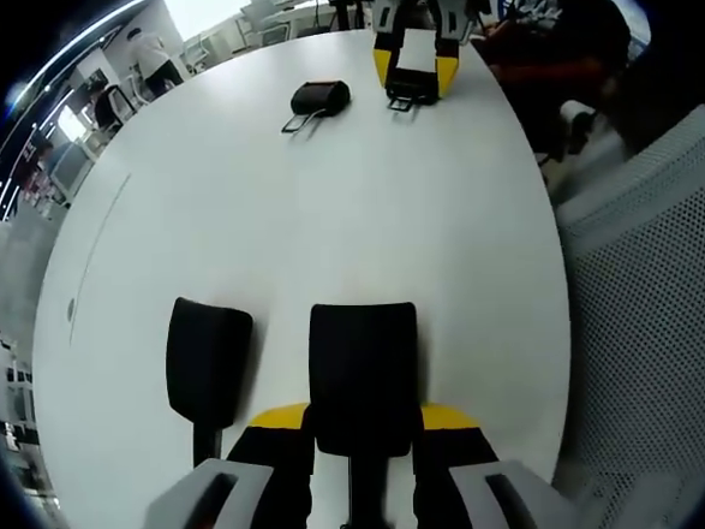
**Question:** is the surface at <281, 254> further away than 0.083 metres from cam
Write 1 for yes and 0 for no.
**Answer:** 1

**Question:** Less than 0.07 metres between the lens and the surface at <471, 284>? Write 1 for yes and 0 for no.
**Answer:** 0

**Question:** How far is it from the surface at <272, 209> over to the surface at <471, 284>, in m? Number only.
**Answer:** 0.146

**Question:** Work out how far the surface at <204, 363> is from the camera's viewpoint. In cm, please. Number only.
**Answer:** 11.3

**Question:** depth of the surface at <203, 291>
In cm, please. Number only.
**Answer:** 16.3

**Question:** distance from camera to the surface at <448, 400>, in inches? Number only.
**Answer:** 4.5

